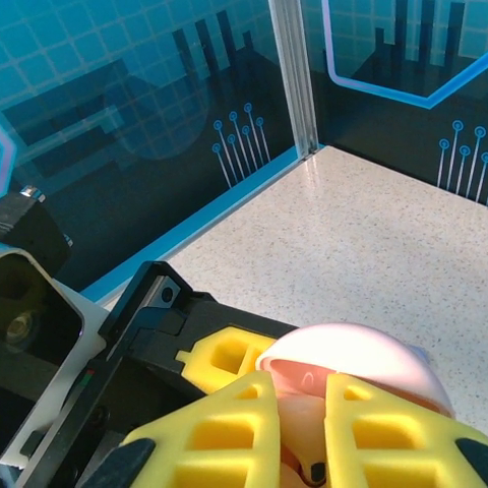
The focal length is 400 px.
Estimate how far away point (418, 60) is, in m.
0.61
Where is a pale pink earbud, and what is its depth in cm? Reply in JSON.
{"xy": [306, 427], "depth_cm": 8.7}
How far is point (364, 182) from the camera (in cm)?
75.8
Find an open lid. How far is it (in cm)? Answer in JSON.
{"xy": [362, 357], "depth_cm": 9.2}
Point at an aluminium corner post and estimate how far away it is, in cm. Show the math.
Position in the image: (294, 76)
Edge pixels: (282, 80), (309, 75)
Apparent size = √((309 - 282)² + (80 - 75)²) = 27 px
Actual size ≈ 5.5 cm
Distance from the camera = focal length × actual size / apparent size = 400 × 5.5 / 27 = 81.5 cm
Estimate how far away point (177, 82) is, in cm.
64.6
